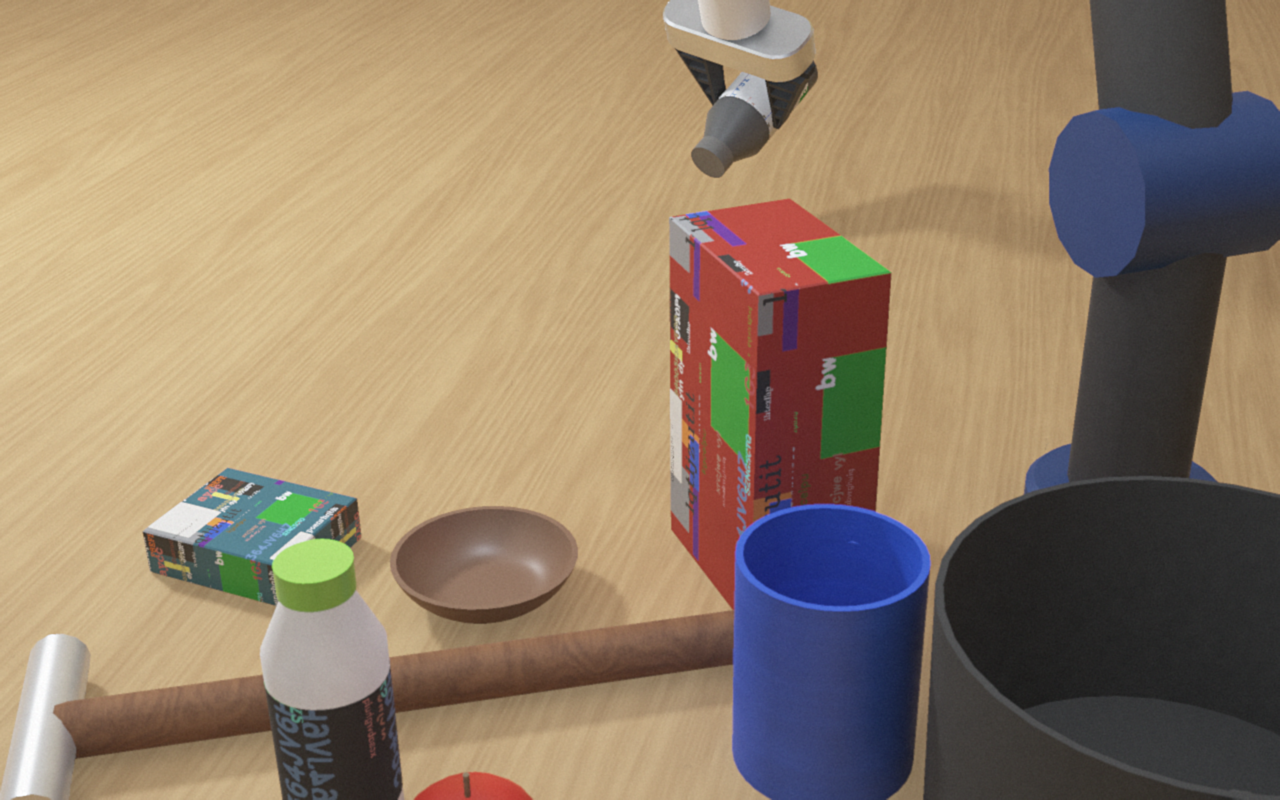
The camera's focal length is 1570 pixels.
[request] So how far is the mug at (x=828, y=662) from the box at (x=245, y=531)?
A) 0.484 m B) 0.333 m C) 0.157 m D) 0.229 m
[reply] B) 0.333 m
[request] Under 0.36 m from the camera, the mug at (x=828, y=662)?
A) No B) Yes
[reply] A) No
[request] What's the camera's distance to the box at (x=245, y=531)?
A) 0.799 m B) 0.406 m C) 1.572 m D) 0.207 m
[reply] A) 0.799 m
